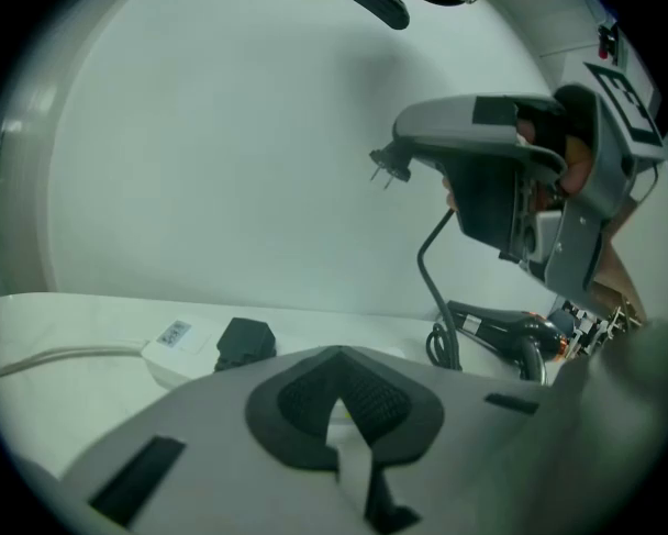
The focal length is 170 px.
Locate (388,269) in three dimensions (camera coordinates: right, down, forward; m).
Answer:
(0.078, 0.003, 0.231)

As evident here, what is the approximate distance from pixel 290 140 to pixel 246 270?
0.17 m

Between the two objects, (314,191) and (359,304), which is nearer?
(314,191)

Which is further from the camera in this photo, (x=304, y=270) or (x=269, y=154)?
(x=304, y=270)

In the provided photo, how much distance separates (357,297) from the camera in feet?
0.81

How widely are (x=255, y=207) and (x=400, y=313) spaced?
10.82 inches

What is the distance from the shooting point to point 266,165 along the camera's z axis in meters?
0.16

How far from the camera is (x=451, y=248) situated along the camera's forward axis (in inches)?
9.34

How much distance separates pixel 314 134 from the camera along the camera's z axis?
5.88 inches

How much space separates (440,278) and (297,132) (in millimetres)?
297

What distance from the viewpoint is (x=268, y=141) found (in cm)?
14.8

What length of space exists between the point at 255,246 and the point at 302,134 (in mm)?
142

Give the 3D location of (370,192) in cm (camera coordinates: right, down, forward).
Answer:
(4.3, -8.8, 18.3)

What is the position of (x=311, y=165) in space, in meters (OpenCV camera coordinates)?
(-0.025, -0.113, 0.165)

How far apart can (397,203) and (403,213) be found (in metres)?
0.02

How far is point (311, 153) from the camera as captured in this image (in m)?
0.16

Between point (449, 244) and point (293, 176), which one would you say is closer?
point (293, 176)

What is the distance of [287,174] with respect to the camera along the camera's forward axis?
167 millimetres

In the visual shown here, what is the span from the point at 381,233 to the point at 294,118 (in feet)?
0.55

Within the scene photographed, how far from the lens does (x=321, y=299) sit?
0.791ft

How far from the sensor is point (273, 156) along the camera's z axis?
6.15 inches
